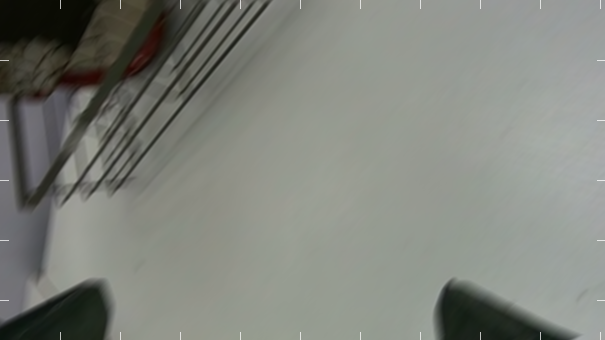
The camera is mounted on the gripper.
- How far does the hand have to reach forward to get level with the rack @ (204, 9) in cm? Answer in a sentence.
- The fingertips would draw level with the rack @ (204, 9) after a forward move of 40.1 cm.
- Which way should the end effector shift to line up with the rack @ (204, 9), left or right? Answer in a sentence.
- The rack @ (204, 9) lies to the gripper's left.
